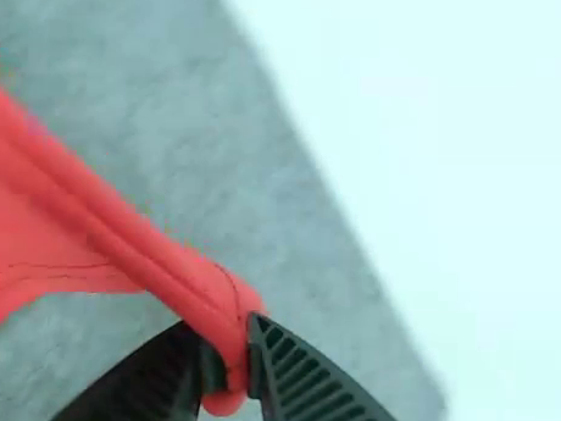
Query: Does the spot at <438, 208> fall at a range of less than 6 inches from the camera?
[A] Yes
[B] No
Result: B
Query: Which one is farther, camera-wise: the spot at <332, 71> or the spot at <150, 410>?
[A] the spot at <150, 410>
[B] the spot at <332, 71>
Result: B
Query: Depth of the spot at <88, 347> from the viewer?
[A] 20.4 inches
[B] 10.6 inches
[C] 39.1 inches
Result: B
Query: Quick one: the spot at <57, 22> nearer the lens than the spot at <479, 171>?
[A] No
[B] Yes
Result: B
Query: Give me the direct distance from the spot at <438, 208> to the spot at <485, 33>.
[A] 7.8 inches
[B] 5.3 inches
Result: B
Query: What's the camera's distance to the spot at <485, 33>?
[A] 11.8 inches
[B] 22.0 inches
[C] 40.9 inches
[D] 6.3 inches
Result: A
